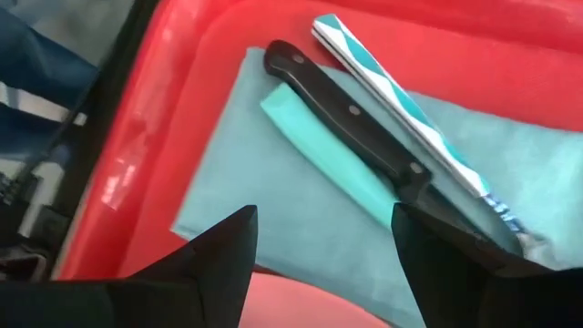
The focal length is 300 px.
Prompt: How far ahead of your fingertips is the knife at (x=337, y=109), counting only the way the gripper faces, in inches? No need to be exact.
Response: 2

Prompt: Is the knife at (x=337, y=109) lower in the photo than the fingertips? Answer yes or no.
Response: No.

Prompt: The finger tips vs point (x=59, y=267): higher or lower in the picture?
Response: Higher.

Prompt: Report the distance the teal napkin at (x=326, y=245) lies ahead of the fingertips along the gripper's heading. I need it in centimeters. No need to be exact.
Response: 3

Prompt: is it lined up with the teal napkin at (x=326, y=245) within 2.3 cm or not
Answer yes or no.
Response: No.

